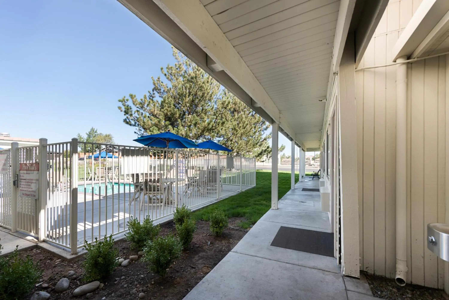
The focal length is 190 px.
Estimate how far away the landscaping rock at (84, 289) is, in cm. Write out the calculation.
Opposite edges: (72, 294), (99, 283)
True size ≈ 30.2 cm
Size in pixels = √((99 − 72)² + (294 − 283)²) = 29 px
Depth = focal length × true size ÷ size in pixels = 190 × 30.2 ÷ 29 = 197.9 cm
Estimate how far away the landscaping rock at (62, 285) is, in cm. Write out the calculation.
Opposite edges: (55, 286), (69, 286)
True size ≈ 14.9 cm
Size in pixels = 69 − 55 = 14 px
Depth = focal length × true size ÷ size in pixels = 190 × 14.9 ÷ 14 = 202.2 cm
